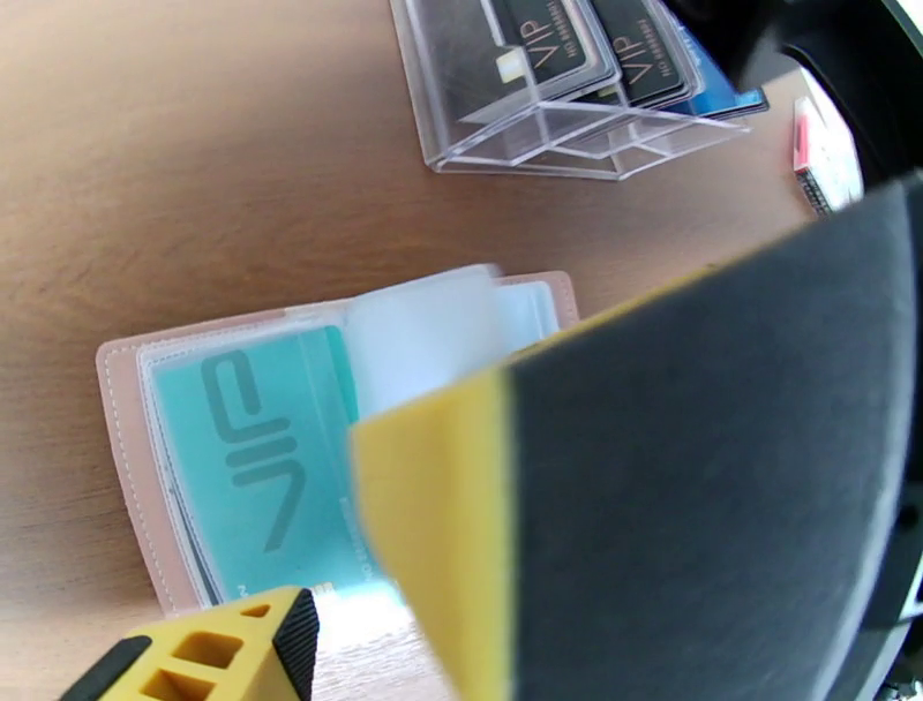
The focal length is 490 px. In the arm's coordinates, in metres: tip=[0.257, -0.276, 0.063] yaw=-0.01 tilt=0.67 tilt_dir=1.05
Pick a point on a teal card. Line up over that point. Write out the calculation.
Teal card: pixel (257, 414)
Where the gripper would land: (381, 535)
Offset right in the image ~ -0.037 m
Offset up in the image ~ 0.037 m
Image right, in the arm's axes = (cos(yaw), sin(yaw)) = (cos(-0.01), sin(-0.01)) = (1.000, -0.010)
Image up, in the arm's axes = (-sin(yaw), cos(yaw)) = (0.010, 1.000)
Move = offset right * image right + offset up * image up = -0.037 * (1.000, -0.010) + 0.037 * (0.010, 1.000) = (-0.037, 0.037) m
Goal = tip + move = (0.257, -0.276) + (-0.037, 0.037) = (0.220, -0.239) m
Distance to move = sqrt((-0.037)**2 + 0.037**2) = 0.052 m
Lined up to begin with (within 0.02 m)? 0.052 >= 0.02, so no
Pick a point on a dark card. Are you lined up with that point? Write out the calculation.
Dark card: pixel (652, 78)
Where the gripper would land: (381, 535)
Offset right in the image ~ 0.070 m
Offset up in the image ~ 0.145 m
Image right, in the arm's axes = (cos(yaw), sin(yaw)) = (cos(-0.01), sin(-0.01)) = (1.000, -0.010)
Image up, in the arm's axes = (-sin(yaw), cos(yaw)) = (0.010, 1.000)
Move = offset right * image right + offset up * image up = 0.070 * (1.000, -0.010) + 0.145 * (0.010, 1.000) = (0.071, 0.144) m
Goal = tip + move = (0.257, -0.276) + (0.071, 0.144) = (0.328, -0.132) m
Distance to move = sqrt(0.071**2 + 0.144**2) = 0.161 m
Lined up (within 0.02 m)? 0.161 >= 0.02, so no
